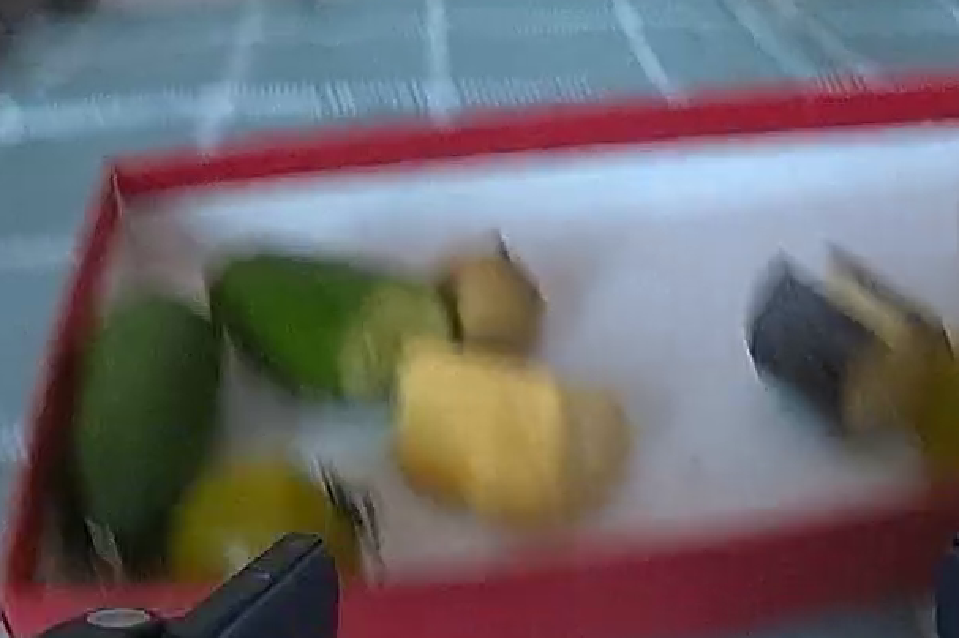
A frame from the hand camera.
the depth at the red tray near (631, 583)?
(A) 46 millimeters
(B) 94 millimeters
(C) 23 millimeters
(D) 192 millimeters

D

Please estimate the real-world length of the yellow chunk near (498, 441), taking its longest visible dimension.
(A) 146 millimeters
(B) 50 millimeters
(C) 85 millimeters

B

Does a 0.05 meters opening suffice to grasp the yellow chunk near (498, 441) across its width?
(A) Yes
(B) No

A

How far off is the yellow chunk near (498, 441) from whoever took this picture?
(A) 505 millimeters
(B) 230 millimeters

B

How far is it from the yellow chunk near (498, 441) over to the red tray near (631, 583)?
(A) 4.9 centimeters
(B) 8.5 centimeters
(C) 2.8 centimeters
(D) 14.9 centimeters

A

